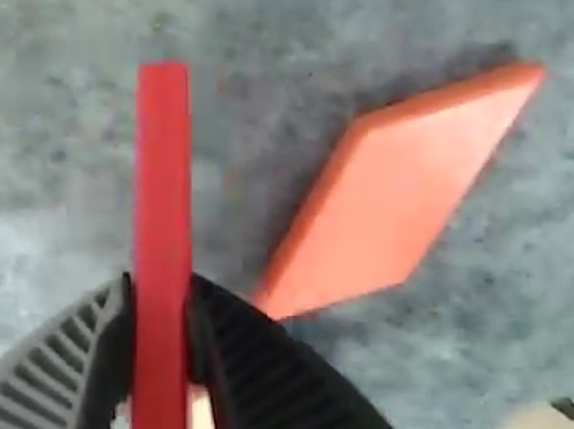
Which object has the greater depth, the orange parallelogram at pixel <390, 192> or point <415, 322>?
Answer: point <415, 322>
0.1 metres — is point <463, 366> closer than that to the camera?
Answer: no
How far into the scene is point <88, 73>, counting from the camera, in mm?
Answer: 127 millimetres
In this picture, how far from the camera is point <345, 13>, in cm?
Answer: 12.9 centimetres
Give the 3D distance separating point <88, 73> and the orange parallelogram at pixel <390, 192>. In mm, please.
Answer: 60 millimetres
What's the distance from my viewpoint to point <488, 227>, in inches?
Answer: 5.9 inches
